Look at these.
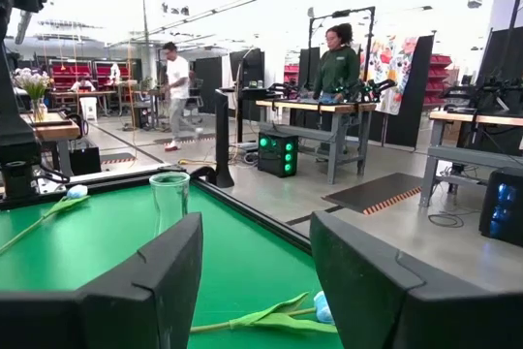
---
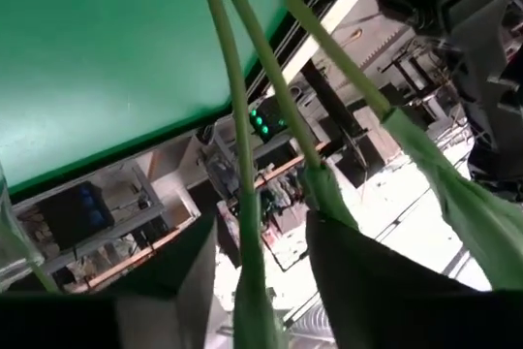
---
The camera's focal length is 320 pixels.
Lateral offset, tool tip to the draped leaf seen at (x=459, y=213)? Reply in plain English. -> Roughly 69 millimetres right for the draped leaf seen at (x=459, y=213).
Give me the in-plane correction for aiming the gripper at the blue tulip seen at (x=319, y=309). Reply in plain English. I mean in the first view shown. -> Translate 86 millimetres right and 189 millimetres down.
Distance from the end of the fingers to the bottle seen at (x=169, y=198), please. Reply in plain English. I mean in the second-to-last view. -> 248 millimetres from the fingertips.
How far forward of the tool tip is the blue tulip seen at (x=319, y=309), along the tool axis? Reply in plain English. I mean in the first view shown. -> 157 millimetres forward.
